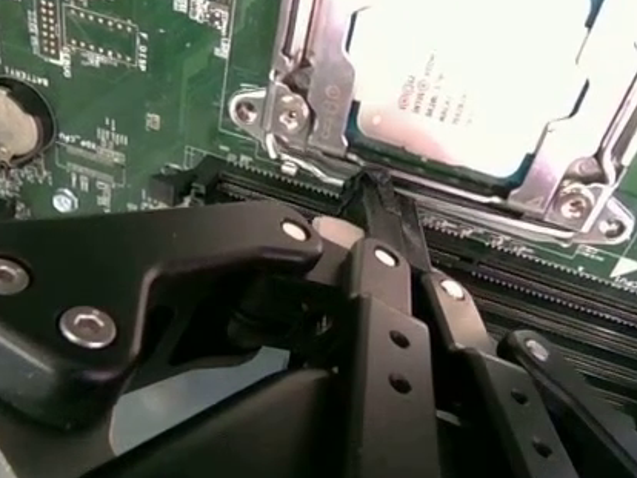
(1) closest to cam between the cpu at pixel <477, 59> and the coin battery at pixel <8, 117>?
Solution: the cpu
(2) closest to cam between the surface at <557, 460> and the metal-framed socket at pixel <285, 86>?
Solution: the surface at <557, 460>
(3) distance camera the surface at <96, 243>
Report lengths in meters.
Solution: about 0.087 meters
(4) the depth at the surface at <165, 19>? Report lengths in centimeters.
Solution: about 14.9 centimeters
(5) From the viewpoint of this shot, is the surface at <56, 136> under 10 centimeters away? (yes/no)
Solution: no
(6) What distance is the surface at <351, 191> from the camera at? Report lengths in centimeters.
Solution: about 15.1 centimeters
